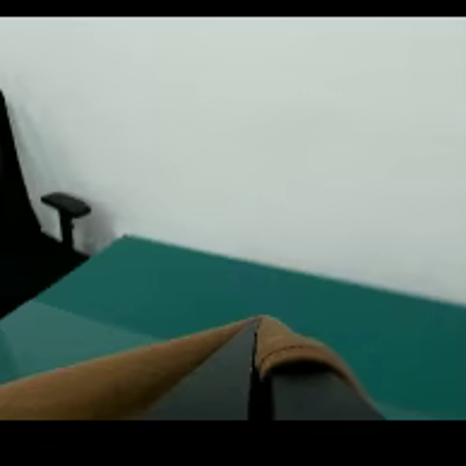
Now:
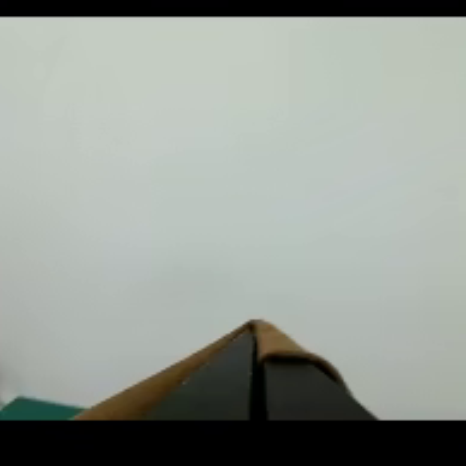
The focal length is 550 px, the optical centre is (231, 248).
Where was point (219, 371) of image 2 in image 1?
on the gripper
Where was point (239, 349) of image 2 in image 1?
on the gripper
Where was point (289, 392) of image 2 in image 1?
on the gripper
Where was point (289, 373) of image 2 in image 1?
on the gripper
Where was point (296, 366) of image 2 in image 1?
on the gripper
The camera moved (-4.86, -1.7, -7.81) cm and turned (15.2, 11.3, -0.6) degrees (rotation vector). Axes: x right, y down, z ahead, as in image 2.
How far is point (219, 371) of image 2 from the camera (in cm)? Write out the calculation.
Same point in image 1: it moves with the camera, so can't triangulate
Depth by eye ≈ 12.7 cm
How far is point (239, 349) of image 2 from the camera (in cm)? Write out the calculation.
Same point in image 1: it moves with the camera, so can't triangulate
Depth by eye ≈ 13.8 cm
